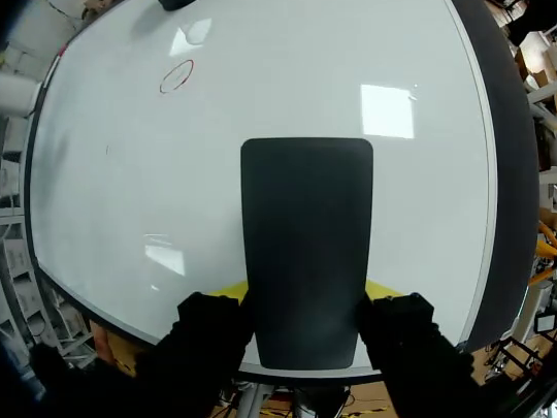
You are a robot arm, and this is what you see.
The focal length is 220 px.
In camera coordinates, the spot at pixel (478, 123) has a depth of 14 centimetres.
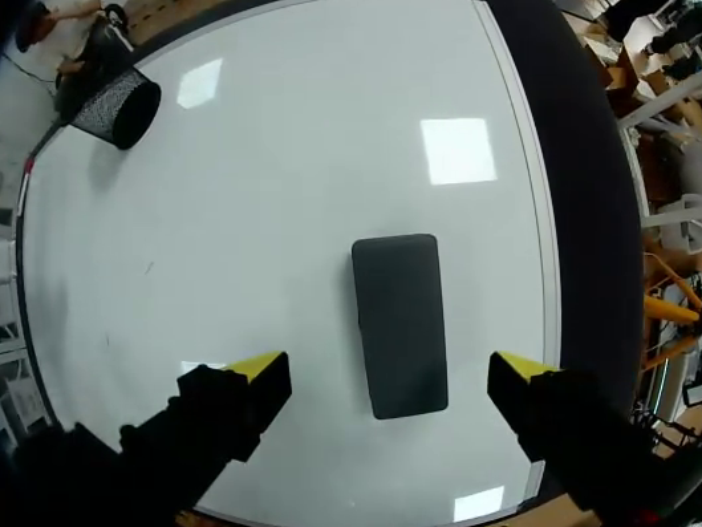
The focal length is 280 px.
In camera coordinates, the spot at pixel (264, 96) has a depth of 20 centimetres.
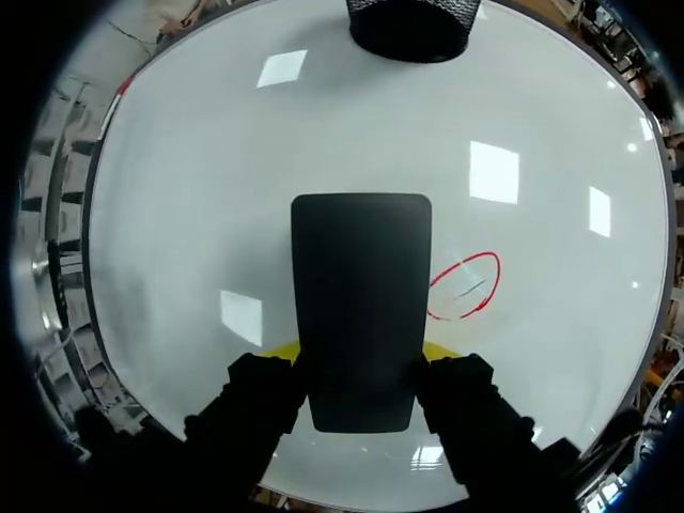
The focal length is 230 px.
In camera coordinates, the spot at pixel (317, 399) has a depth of 9 centimetres.
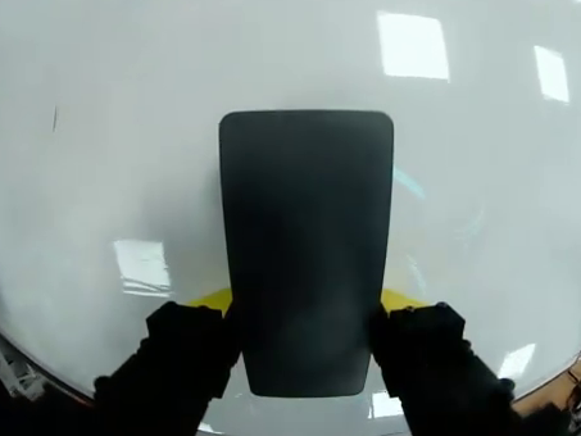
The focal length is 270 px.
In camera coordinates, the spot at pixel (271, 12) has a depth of 9 centimetres.
